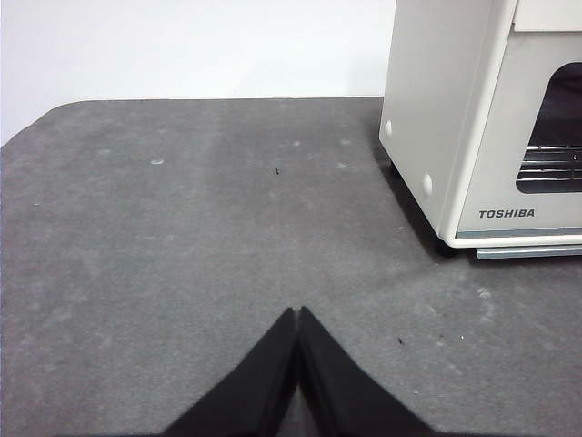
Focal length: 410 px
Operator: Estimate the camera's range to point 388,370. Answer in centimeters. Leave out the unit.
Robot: 25.0
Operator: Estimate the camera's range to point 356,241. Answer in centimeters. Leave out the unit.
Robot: 36.2
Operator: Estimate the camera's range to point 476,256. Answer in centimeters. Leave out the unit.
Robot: 32.0
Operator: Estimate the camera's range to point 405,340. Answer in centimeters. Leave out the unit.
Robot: 27.0
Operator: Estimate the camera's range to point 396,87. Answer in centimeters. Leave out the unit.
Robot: 40.7
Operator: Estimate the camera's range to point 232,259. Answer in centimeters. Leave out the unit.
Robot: 34.0
